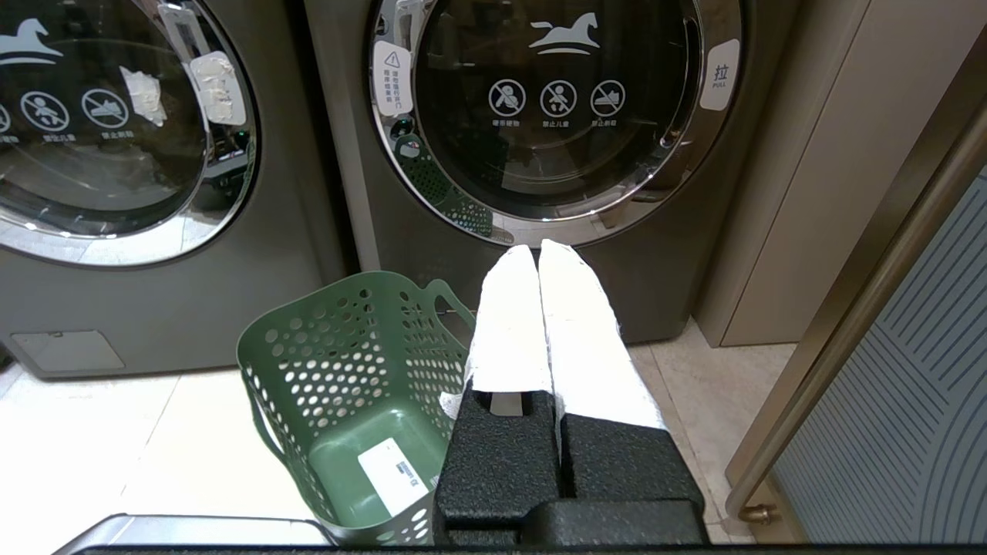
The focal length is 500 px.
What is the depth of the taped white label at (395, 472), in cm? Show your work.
Actual size ≈ 6.8 cm
Edge pixels: (374, 487), (409, 464)
Size in pixels = √((409 − 374)² + (487 − 464)²) = 42 px
Distance from the camera = focal length × actual size / size in pixels = 500 × 6.8 / 42 = 81.0 cm
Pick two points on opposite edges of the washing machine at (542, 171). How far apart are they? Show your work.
Actual size ≈ 64.0 cm
Edge pixels: (341, 171), (739, 171)
Size in pixels = 739 − 341 = 398 px
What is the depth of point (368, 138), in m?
0.721
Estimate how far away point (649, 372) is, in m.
1.016
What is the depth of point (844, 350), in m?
0.486
